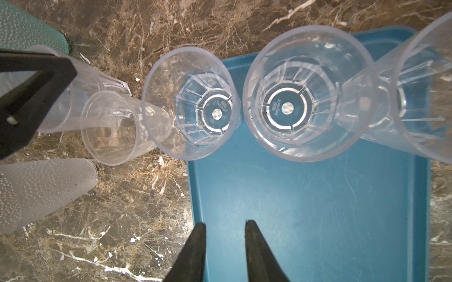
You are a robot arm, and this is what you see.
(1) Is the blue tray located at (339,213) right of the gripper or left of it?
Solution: right
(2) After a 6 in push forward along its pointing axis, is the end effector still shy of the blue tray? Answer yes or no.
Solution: no
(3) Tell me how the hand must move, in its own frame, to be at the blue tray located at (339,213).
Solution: right by 5.4 in, down by 2.8 in and forward by 2.9 in
